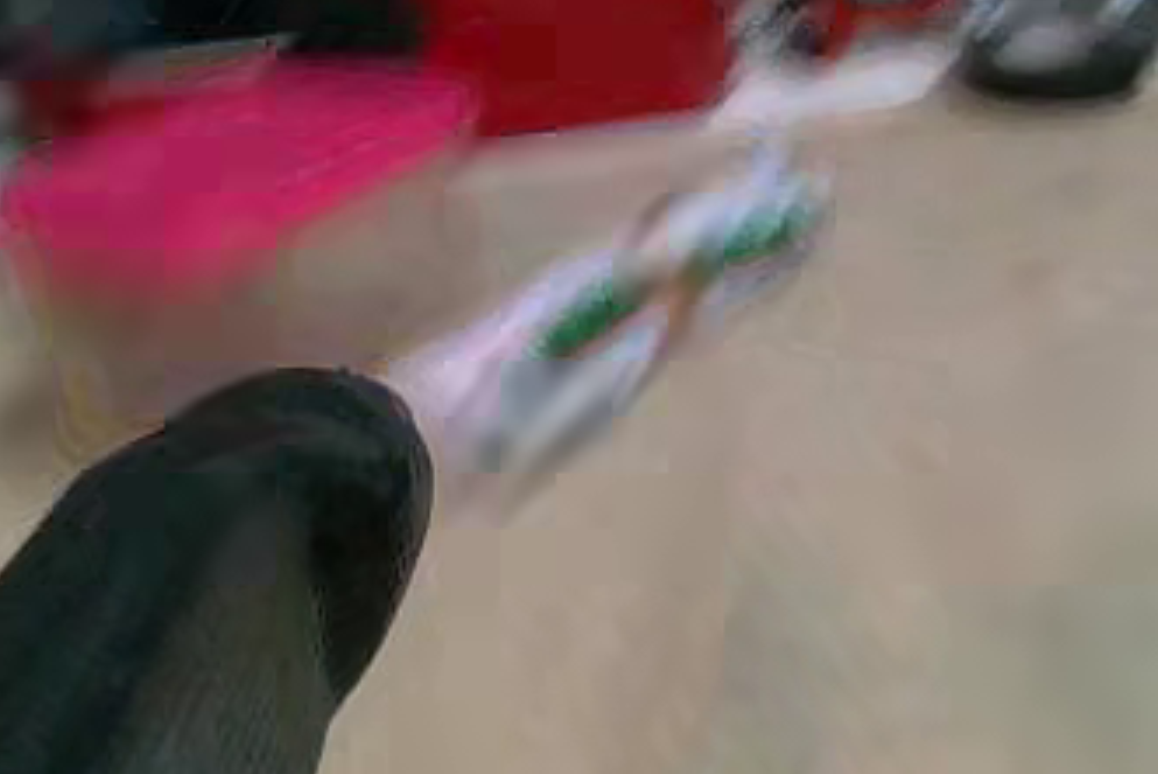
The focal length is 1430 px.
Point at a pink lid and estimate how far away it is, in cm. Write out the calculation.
Location: (176, 215)
Opposite edges: (21, 254), (465, 94)
Apparent size = sqrt((465 - 21)^2 + (254 - 94)^2) = 472 px
Actual size: about 10.0 cm
Distance from the camera = focal length * actual size / apparent size = 1430 * 10.0 / 472 = 30.3 cm
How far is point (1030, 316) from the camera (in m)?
0.36
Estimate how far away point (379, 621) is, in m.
0.09
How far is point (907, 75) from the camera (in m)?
0.57
